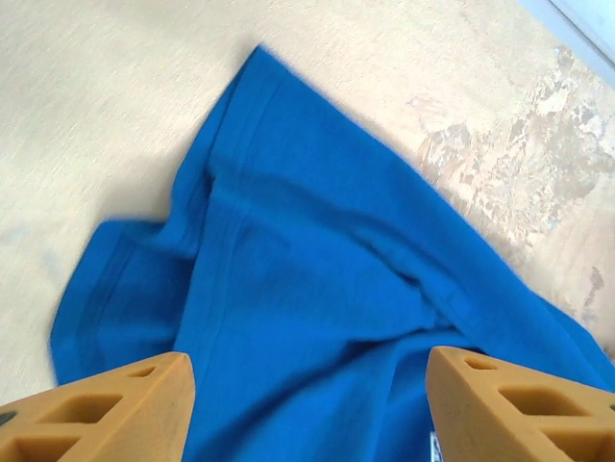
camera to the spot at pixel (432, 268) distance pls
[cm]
22.9 cm
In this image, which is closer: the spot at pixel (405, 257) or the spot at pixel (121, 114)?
the spot at pixel (121, 114)
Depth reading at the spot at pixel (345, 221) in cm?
21.0 cm
